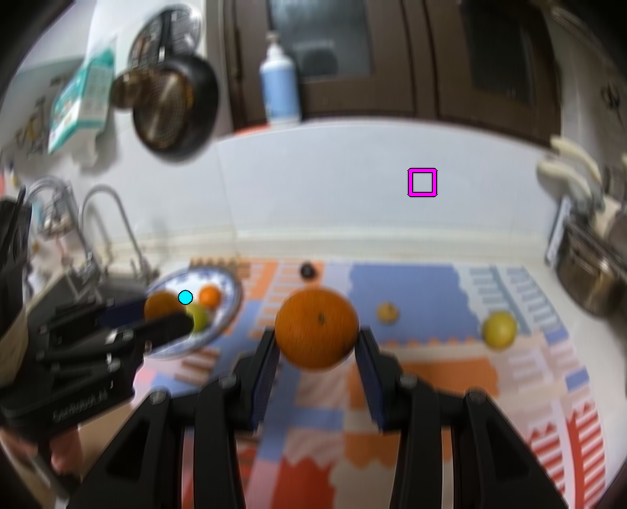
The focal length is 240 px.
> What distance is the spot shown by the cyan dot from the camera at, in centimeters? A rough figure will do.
About 38 centimetres.
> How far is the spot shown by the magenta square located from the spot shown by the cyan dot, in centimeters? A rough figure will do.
About 46 centimetres.
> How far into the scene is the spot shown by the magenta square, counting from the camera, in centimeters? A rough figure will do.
About 37 centimetres.
